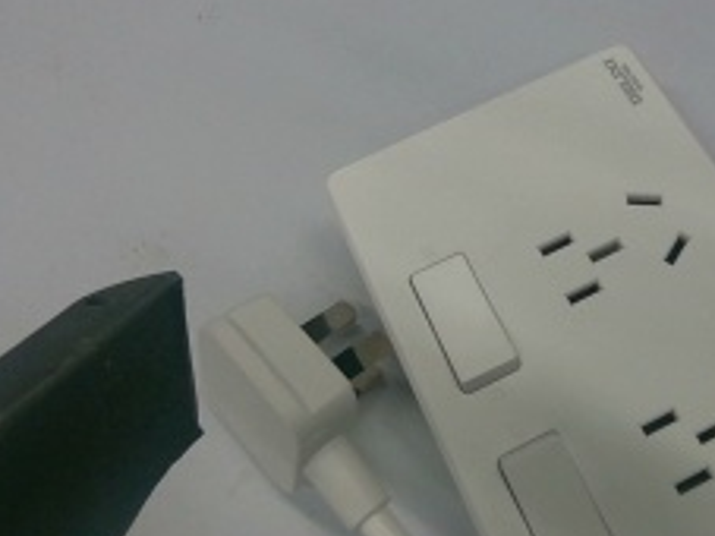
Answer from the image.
Input: Depth to the spot at pixel (165,83), please.
Output: 8.7 in
Input: Compared with the spot at pixel (92,137), is the power strip @ (612,379) closer to the camera? True or false?
Output: true
Input: Locate a plug with one point.
Output: (288,386)
Input: Depth estimate for the spot at pixel (263,11), please.
Output: 8.8 in
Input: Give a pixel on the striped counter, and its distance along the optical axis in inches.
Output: not found
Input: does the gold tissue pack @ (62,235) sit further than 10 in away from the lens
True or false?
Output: not visible
